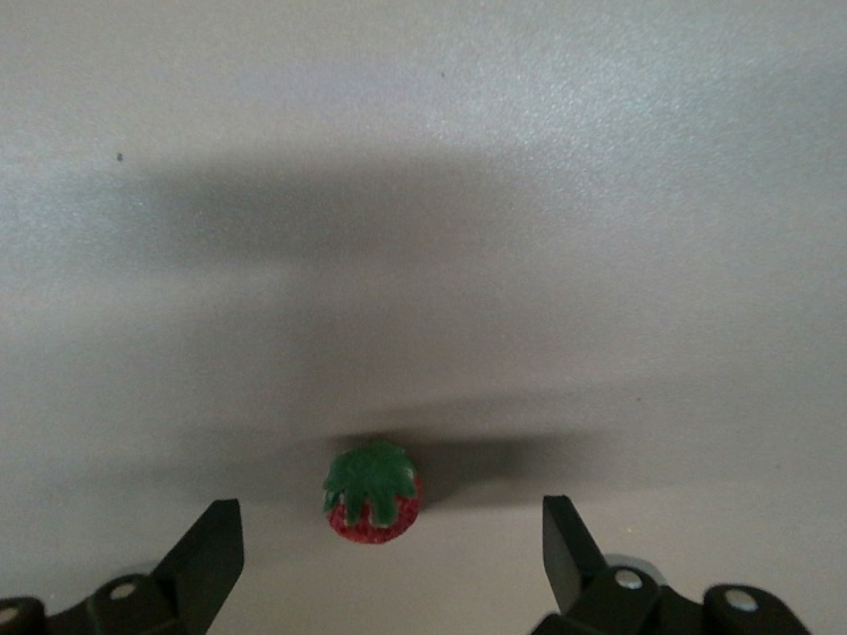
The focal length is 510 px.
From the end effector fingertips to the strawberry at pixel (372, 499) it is 0.010 m.
